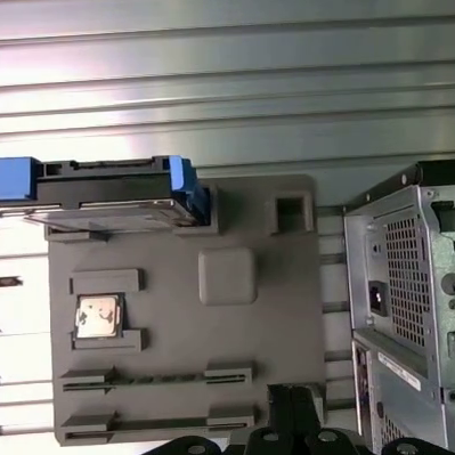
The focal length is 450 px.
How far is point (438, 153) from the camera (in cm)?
38.1
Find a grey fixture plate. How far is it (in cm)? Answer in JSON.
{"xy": [238, 343], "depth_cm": 36.2}
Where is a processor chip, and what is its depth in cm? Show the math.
Position in the image: (102, 317)
Opposite edges: (75, 316), (121, 316)
Apparent span = 121 - 75 = 46 px
Real span ≈ 3.6 cm
Depth = focal length × real span / apparent span = 450 × 3.6 / 46 = 35.2 cm
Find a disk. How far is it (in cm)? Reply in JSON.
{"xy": [83, 194], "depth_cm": 21.7}
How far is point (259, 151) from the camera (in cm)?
37.7
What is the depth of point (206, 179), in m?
0.37
